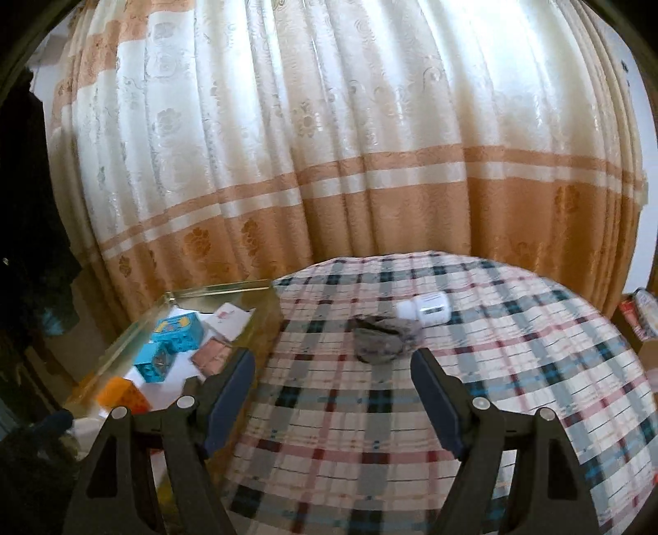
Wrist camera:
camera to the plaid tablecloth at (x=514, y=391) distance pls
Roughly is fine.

Approx. 16 centimetres

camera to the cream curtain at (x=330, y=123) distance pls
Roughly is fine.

Approx. 40 centimetres

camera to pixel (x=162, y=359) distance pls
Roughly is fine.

Approx. 24 centimetres

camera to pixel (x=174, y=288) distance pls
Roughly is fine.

Approx. 66 centimetres

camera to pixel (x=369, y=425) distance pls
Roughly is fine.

Approx. 17 centimetres

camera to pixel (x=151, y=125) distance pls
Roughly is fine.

Approx. 42 centimetres

